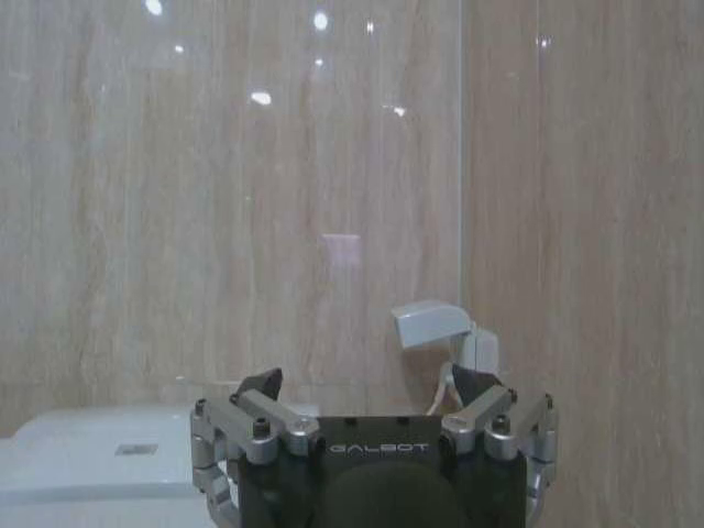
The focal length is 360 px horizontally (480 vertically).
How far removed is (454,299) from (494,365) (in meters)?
0.14

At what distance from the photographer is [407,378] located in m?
0.64

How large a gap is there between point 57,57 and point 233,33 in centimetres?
30.9

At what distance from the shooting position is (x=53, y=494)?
0.30 meters

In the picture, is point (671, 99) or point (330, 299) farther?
point (330, 299)

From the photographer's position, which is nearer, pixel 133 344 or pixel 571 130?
pixel 571 130

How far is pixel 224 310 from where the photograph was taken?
0.64 metres

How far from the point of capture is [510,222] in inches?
21.69

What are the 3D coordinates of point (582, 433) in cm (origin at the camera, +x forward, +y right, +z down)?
(40.2, 26.2, 14.1)

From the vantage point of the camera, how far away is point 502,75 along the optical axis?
0.57 metres

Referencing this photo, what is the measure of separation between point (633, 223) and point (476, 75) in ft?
1.34

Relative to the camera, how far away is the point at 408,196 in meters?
0.66

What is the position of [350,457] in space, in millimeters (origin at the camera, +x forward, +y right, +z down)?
(117, -1, 46)

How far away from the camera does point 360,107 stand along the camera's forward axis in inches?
26.42

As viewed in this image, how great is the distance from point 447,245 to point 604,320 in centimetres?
31.4

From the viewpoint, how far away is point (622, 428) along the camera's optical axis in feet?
1.14

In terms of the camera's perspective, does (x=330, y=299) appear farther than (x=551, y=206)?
Yes

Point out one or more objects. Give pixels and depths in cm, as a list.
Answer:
- white wall box (430,323): 53.3 cm
